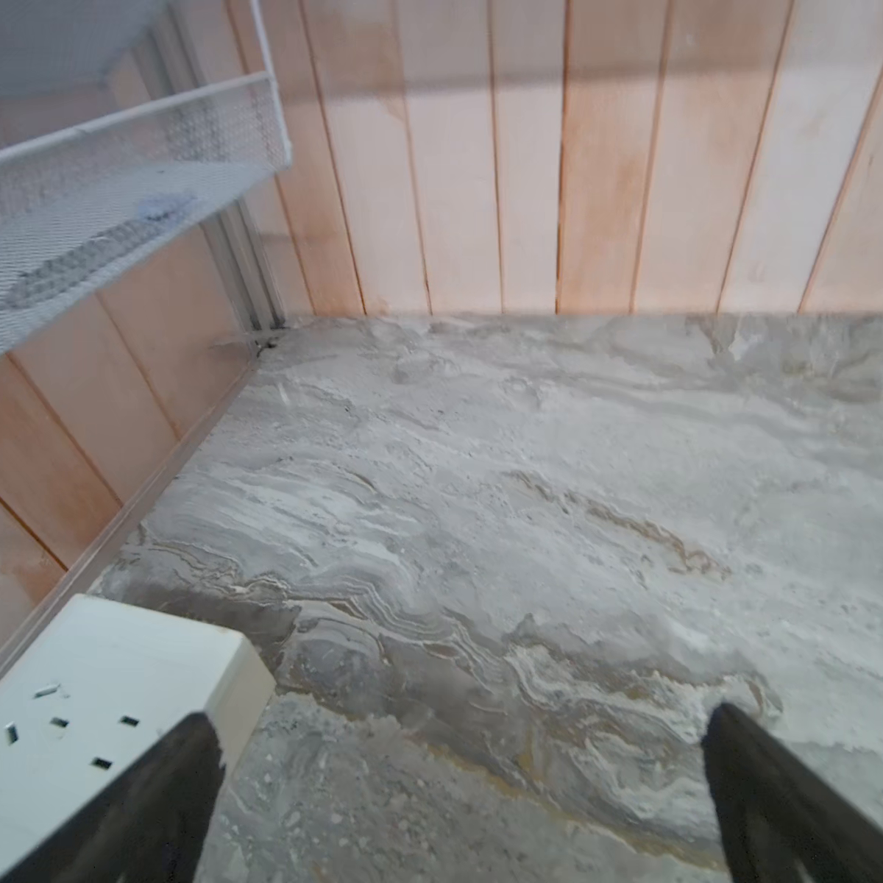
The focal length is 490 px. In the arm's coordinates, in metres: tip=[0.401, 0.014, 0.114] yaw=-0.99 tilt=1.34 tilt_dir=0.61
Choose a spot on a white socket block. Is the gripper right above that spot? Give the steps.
White socket block: at (118, 669)
Going straight down, the gripper lands at: (489, 880)
Gap right in the picture ~ -0.132 m
Gap up in the picture ~ 0.053 m
Picture right, in the arm's axes = (cos(yaw), sin(yaw)) = (cos(-0.99), sin(-0.99)) = (0.549, -0.836)
Picture up, in the arm's axes = (-sin(yaw), cos(yaw)) = (0.836, 0.549)
Move = gap right * picture right + gap up * picture up = -0.132 * (0.549, -0.836) + 0.053 * (0.836, 0.549) = (-0.028, 0.139) m
New position = tip + move = (0.401, 0.014) + (-0.028, 0.139) = (0.373, 0.153) m
Distance to move = sqrt((-0.028)**2 + 0.139**2) = 0.142 m
Lined up (within 0.02 m)? 0.142 >= 0.02, so no
